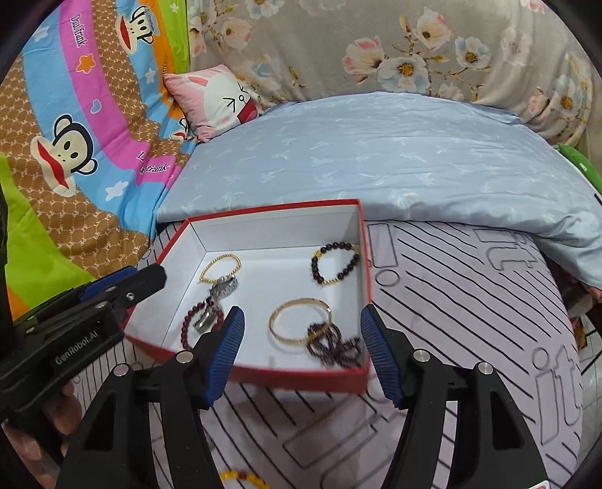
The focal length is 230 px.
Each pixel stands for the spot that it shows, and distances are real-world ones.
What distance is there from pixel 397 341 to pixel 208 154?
68.3cm

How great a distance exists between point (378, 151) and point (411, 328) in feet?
1.120

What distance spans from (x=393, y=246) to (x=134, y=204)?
510mm

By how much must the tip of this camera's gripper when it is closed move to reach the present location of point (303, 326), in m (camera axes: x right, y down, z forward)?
(0.000, 0.033, 0.087)

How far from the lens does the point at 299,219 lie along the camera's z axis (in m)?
0.269

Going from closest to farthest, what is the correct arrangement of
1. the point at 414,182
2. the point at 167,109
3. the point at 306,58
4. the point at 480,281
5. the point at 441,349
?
the point at 441,349
the point at 480,281
the point at 414,182
the point at 167,109
the point at 306,58

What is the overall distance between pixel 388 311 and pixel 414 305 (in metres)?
0.027

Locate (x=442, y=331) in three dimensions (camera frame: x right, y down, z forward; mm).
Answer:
(129, 72, 179)

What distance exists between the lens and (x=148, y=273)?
0.421ft

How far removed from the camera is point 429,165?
33.9cm

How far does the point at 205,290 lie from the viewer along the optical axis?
274mm

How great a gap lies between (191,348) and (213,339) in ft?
0.534

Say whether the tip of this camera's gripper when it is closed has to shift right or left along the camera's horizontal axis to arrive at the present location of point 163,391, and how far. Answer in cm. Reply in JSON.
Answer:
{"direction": "left", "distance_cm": 4.4}

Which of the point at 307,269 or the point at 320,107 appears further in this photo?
the point at 320,107

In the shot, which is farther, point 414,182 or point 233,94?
point 233,94

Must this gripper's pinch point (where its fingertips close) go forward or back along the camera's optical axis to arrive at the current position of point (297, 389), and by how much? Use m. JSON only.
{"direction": "forward", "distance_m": 0.037}

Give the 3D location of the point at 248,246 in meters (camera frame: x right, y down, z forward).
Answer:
(-0.073, -0.009, 0.308)

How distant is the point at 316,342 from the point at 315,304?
0.147 ft

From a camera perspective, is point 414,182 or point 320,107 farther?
point 320,107

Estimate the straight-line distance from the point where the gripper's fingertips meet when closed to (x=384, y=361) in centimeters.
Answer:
5.8

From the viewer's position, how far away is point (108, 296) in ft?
0.290

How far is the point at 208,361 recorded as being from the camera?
0.242 ft

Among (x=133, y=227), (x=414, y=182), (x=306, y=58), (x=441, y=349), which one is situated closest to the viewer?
(x=441, y=349)

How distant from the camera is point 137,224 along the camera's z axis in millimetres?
387

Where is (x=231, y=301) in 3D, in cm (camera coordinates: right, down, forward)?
(-8.1, 5.5, 25.5)

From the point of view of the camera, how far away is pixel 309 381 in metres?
0.137

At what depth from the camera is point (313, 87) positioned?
2.721 feet
